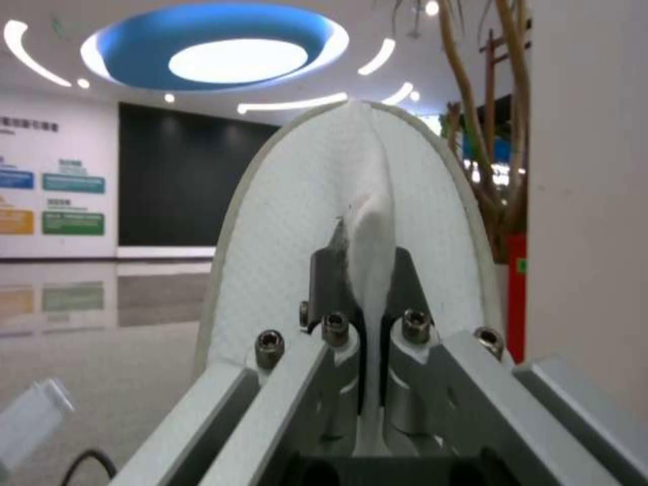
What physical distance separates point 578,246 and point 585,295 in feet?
0.344

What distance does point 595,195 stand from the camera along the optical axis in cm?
90.0

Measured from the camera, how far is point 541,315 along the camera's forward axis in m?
1.044

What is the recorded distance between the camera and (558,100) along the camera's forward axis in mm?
983

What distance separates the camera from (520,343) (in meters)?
1.269

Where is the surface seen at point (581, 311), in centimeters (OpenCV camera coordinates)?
(73.8, 14.7, 93.6)

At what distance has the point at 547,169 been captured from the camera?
1.018 metres

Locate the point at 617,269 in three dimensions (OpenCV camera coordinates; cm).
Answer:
(77.0, 5.2, 85.6)

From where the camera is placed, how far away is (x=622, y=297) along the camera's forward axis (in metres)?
0.848

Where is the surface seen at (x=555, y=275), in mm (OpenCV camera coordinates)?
(708, 73, 999)

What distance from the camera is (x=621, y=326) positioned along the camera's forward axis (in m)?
0.851

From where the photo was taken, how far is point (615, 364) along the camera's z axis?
863mm

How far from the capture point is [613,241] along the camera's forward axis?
2.828 ft
